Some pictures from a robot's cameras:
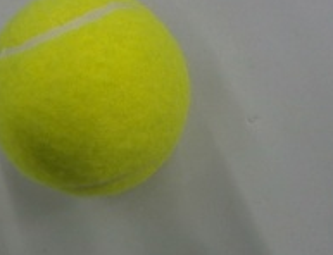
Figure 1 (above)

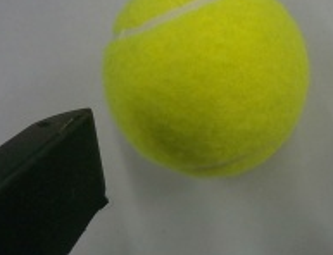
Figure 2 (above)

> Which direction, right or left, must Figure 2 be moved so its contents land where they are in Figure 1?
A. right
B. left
B. left
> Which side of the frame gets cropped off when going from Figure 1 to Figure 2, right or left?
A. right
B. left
A. right
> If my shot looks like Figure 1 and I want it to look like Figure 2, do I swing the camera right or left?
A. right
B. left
B. left
